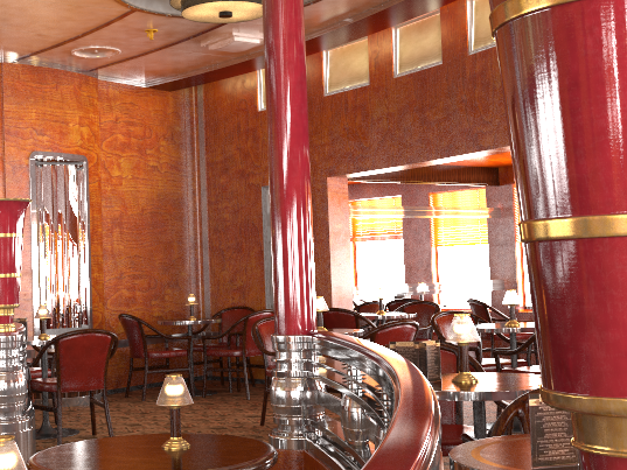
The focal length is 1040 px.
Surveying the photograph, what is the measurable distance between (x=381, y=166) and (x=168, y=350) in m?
2.64

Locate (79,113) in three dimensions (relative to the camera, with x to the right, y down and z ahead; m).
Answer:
(-2.26, -1.18, 9.86)

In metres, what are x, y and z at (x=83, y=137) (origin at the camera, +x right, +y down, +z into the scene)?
(-2.23, -0.95, 9.90)

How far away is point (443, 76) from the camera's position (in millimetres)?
8742

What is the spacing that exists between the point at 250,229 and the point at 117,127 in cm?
175

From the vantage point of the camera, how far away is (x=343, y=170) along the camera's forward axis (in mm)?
9868

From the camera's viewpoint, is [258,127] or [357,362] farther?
[258,127]

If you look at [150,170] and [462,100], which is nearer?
[462,100]

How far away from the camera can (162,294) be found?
10882mm

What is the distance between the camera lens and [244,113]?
10.9 meters

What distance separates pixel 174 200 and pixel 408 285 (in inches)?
104

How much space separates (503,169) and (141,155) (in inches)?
162

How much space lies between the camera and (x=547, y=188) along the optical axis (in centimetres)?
106

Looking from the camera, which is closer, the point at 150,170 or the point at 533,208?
the point at 533,208

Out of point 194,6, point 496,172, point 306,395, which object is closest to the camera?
point 306,395

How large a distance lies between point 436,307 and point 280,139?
18.6 feet

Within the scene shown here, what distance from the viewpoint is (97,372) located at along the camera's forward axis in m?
7.06

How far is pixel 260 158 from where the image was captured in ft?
35.4

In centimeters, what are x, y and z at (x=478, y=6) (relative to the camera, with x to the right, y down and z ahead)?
(131, -183, 843)

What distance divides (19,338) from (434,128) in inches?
171

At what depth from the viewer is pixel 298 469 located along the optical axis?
4.89 meters

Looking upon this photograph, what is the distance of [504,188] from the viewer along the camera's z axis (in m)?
11.9

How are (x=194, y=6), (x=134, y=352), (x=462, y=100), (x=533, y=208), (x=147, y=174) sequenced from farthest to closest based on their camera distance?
1. (x=147, y=174)
2. (x=134, y=352)
3. (x=462, y=100)
4. (x=194, y=6)
5. (x=533, y=208)
